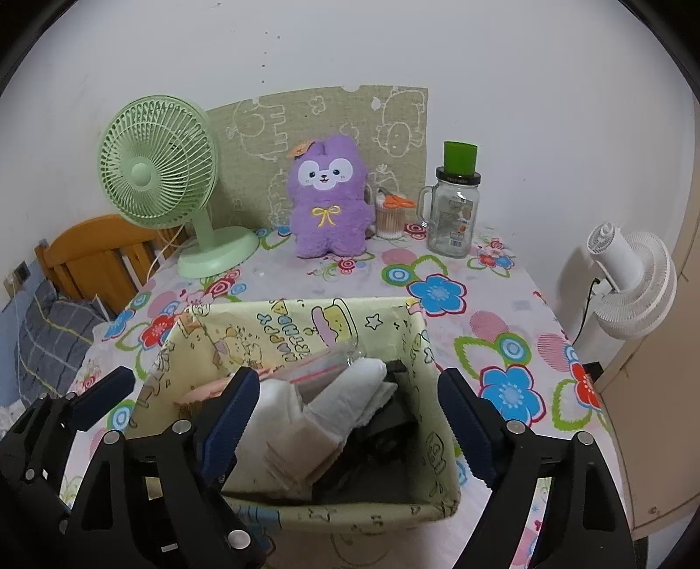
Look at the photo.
Relative to the camera, pixel x=451, y=136 sits at a depth of 41.5cm.
The camera's distance to pixel x=516, y=364 comes out to 25.0cm.
The z-distance from the camera to pixel x=545, y=401 is 20.9cm.
distance from pixel x=337, y=256 to pixel x=310, y=524 is roughly 39.3cm
Relative to the camera, pixel x=310, y=524 sits at a depth of 8.6cm.
The camera sees pixel x=357, y=241 at a depth of 42.2cm.
From the viewpoint of this photo, pixel x=295, y=395 is 16.1cm away.
Relative to the camera, pixel x=337, y=256 sits at a depth of 44.1cm.
